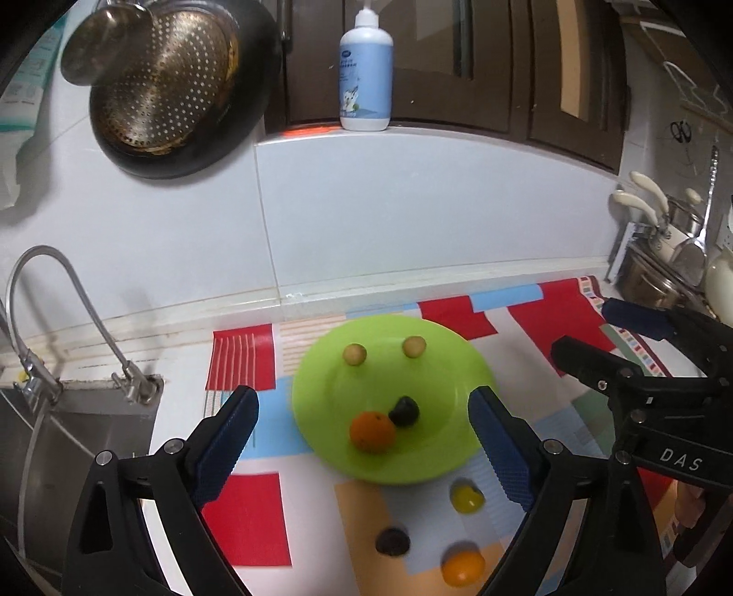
lens-to-pump bottle at pixel column 366, row 73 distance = 217 mm
the orange at pixel column 372, row 432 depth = 225 mm
nearest pick (the green plate at pixel column 435, row 389, the dark fruit at pixel column 392, row 542) = The dark fruit
the dark plum at pixel column 404, row 411 or the yellow-green fruit at pixel column 467, row 499 nearer camera = The yellow-green fruit
the spot at pixel column 265, row 291 observed depth = 354 mm
depth order the spot at pixel column 527, row 228 vs the spot at pixel column 229, row 504 - farther = The spot at pixel column 527, row 228
